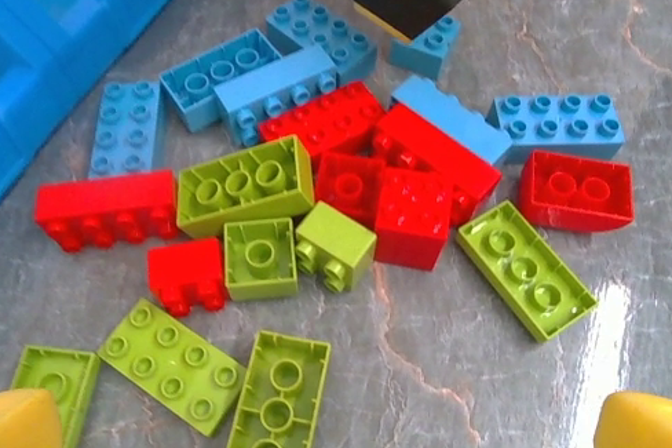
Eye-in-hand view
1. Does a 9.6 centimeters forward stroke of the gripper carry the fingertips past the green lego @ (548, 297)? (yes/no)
No
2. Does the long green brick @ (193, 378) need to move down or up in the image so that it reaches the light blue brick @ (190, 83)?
up
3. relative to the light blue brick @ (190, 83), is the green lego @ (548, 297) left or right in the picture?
right
